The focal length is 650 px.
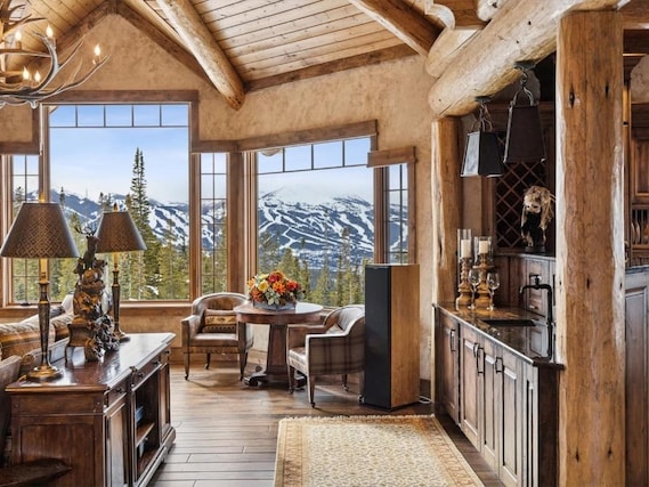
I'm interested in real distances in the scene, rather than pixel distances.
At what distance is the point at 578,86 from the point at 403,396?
3291mm

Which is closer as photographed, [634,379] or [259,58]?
[634,379]

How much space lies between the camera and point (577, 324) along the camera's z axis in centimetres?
292

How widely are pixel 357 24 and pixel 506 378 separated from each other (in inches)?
147

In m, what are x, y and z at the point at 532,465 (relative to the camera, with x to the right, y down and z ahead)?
(1.02, 1.09, 3.19)

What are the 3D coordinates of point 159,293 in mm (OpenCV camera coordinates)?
(-1978, 600, 7718)

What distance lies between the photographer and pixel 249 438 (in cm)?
471

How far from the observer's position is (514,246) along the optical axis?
212 inches

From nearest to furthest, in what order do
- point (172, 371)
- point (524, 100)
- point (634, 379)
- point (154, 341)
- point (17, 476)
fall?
1. point (17, 476)
2. point (634, 379)
3. point (154, 341)
4. point (524, 100)
5. point (172, 371)

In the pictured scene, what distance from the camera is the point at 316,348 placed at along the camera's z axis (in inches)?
216

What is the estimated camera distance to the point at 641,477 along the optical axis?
10.9ft

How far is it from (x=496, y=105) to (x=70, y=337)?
361 cm

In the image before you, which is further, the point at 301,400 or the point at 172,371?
the point at 172,371

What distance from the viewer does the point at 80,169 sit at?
768 centimetres

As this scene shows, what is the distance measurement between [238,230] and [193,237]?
57cm

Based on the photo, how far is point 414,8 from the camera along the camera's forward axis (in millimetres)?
5206

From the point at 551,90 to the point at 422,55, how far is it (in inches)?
43.7

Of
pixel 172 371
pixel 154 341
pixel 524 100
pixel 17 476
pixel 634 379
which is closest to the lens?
pixel 17 476

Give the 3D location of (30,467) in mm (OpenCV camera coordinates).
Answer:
(-1262, 959, 2758)

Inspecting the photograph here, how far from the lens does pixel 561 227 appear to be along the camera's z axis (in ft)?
9.88

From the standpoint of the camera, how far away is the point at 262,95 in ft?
24.2

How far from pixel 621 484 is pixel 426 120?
12.4ft

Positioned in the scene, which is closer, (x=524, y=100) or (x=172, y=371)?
(x=524, y=100)
